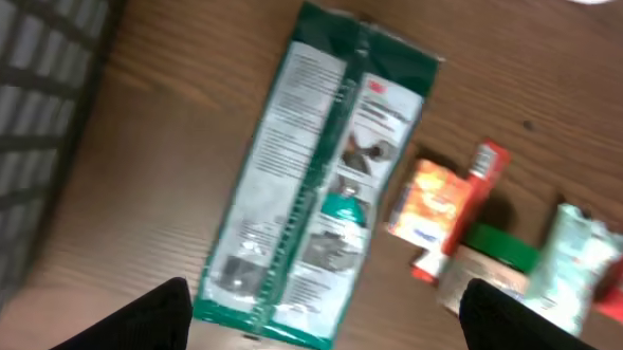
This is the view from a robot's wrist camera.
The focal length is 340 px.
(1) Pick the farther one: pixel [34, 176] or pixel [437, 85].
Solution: Pixel [437, 85], it's more distant.
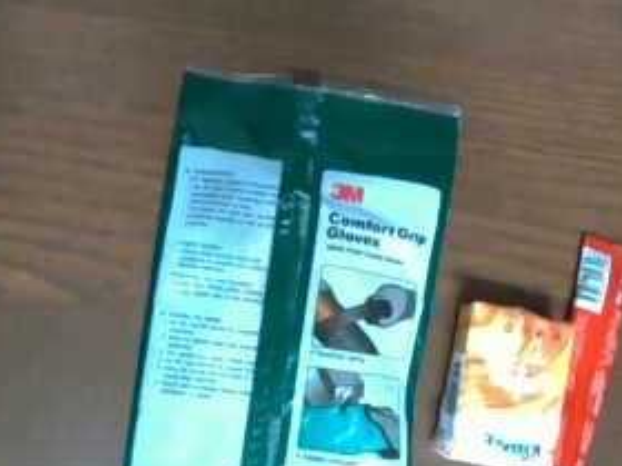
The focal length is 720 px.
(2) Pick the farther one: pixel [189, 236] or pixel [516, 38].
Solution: Pixel [516, 38], it's more distant.
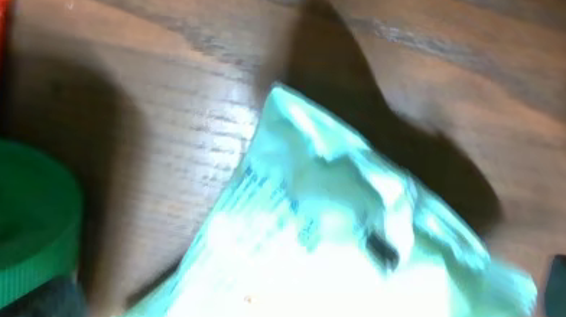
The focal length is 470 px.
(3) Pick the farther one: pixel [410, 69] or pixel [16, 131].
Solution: Pixel [16, 131], it's more distant.
